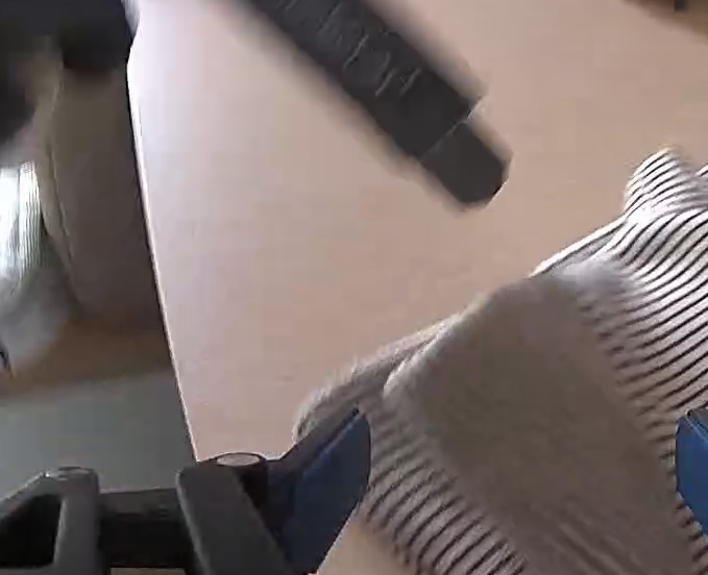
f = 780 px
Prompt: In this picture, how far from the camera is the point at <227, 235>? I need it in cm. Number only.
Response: 24.3

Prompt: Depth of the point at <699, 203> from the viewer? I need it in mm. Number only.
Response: 230

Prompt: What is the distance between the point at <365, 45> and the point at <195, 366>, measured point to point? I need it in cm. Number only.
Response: 10.7

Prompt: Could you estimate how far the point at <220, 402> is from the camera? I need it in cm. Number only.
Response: 21.0

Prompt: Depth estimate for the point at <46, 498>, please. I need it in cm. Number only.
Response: 9.1

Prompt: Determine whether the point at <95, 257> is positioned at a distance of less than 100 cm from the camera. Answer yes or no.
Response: Yes.

